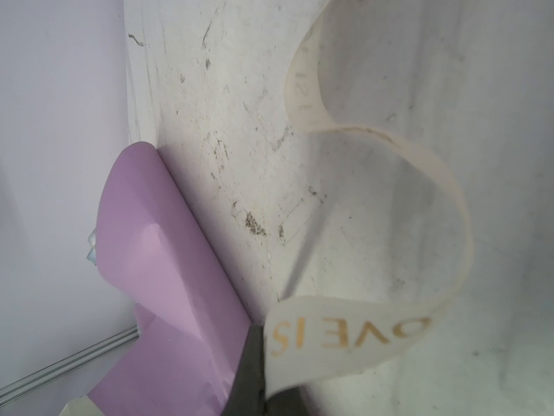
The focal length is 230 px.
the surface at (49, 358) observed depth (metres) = 0.643
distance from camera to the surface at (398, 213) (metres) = 0.113
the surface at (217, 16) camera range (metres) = 0.181
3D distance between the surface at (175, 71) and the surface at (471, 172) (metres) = 0.278
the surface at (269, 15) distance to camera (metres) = 0.145
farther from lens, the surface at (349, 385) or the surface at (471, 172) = surface at (349, 385)
